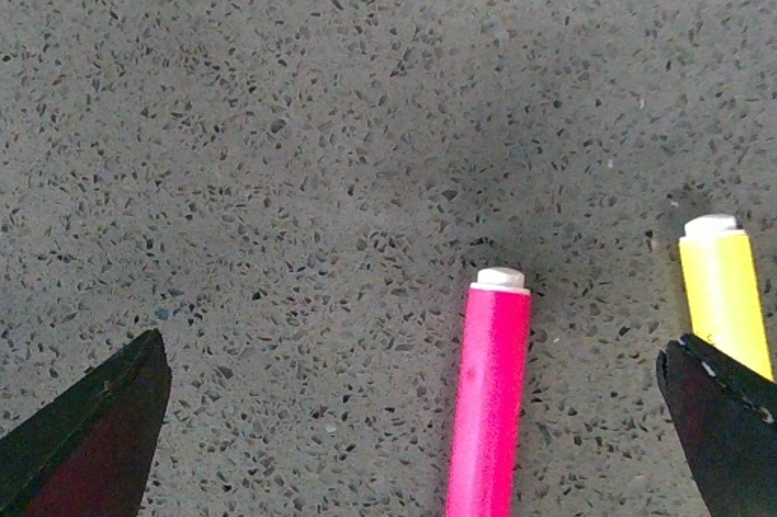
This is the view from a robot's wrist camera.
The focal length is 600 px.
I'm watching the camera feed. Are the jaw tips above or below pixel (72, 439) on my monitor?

above

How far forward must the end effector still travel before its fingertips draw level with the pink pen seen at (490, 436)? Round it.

0.02 m

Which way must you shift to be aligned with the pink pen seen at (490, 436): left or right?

right

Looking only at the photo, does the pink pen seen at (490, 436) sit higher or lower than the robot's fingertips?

lower

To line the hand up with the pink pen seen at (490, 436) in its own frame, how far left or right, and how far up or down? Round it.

right by 0.02 m; down by 0.05 m

